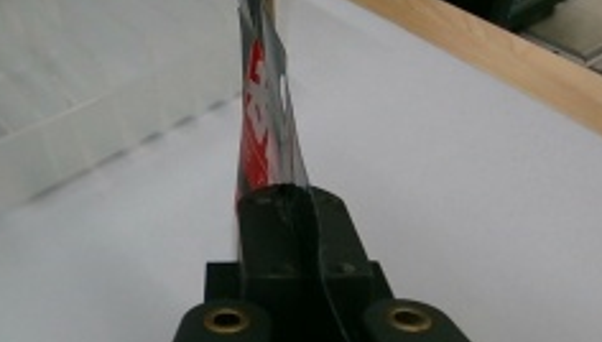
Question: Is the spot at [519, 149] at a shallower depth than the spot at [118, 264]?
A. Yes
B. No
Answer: B. No

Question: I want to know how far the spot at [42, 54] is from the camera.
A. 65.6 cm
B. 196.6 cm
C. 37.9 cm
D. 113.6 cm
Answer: C. 37.9 cm

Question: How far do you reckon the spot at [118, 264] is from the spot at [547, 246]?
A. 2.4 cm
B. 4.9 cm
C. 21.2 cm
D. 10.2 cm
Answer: C. 21.2 cm

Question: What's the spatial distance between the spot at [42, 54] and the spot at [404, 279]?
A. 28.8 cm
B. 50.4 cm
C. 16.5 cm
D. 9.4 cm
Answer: A. 28.8 cm

